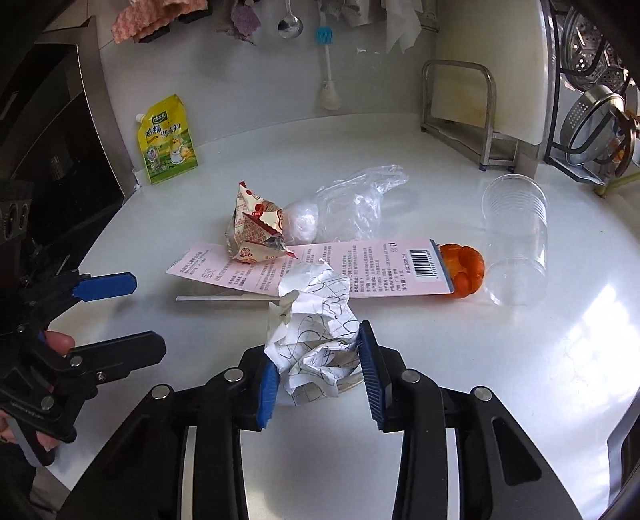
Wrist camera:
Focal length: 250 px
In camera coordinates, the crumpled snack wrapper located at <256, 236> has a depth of 0.148m.
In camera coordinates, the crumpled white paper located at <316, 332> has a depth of 0.102m.
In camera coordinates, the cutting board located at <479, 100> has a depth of 0.237m.
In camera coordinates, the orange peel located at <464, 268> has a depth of 0.138m.
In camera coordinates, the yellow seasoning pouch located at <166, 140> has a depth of 0.381m.
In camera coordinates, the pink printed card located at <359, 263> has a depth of 0.157m.
